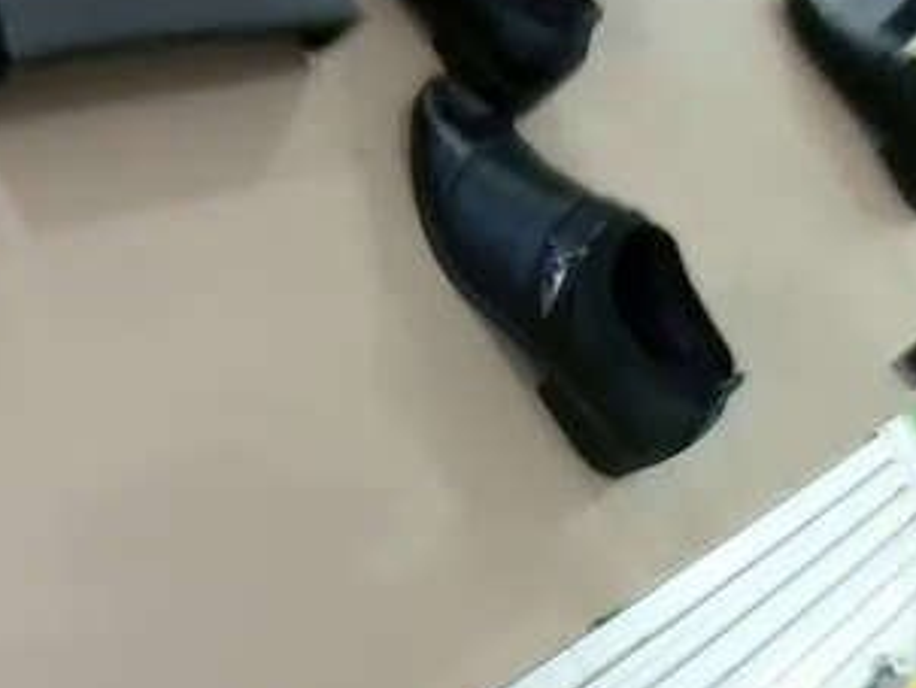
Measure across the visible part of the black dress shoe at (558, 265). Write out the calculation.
Physical size ~ 10.1 cm
Opposite edges: (489, 317), (630, 212)
Size in pixels = sqrt((630 - 489)**2 + (317 - 212)**2) = 176 px
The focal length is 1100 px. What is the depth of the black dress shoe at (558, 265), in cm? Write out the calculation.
Depth = focal length * physical size / size in pixels = 1100 * 10.1 / 176 = 63.1 cm
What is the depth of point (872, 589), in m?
0.957
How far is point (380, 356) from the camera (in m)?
0.591
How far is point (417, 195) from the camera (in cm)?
64.4
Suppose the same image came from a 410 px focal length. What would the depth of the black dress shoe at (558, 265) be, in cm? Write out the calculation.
Depth = focal length * physical size / size in pixels = 410 * 10.1 / 176 = 23.5 cm
